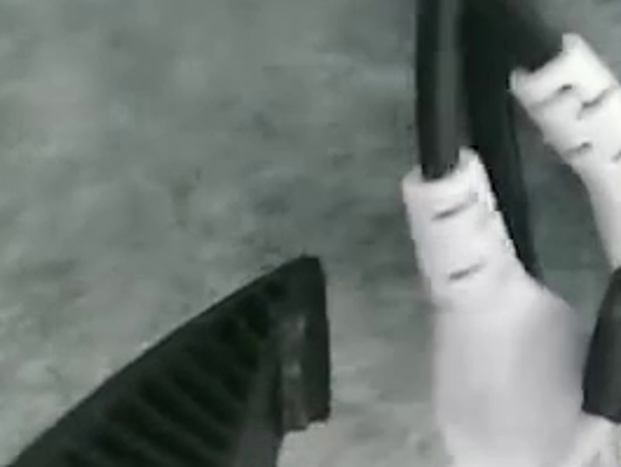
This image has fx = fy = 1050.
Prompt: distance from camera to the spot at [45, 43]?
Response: 114 millimeters.

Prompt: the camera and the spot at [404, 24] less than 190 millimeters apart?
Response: Yes.

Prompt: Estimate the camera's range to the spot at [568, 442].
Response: 126 millimeters.

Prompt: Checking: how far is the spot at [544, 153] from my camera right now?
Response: 127 millimeters.

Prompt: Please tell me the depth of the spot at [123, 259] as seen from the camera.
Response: 126 millimeters.

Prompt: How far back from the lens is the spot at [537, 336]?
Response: 122 millimeters.

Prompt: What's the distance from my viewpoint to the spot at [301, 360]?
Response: 115 millimeters.

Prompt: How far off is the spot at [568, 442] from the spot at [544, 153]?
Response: 34 millimeters.

